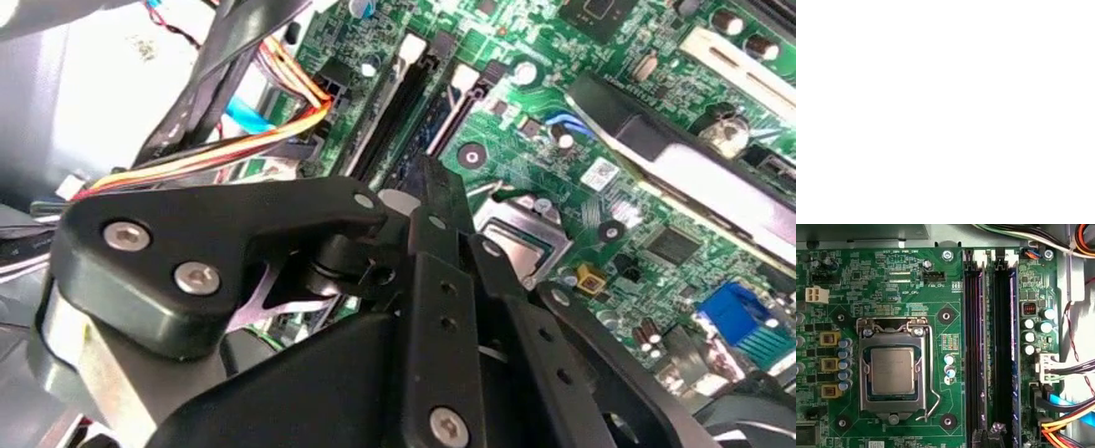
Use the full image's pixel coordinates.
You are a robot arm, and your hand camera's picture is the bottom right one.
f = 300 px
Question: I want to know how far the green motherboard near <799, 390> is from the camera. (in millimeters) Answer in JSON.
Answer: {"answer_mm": 218}

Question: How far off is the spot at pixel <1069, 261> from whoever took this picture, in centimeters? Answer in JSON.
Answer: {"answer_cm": 20.8}

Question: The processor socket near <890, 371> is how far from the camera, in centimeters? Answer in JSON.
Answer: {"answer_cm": 20.8}

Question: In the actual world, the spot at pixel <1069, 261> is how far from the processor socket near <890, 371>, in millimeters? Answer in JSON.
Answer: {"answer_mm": 151}

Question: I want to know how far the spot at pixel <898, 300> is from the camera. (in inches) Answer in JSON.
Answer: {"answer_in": 8.4}

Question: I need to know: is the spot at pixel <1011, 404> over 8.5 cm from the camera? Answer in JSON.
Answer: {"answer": true}

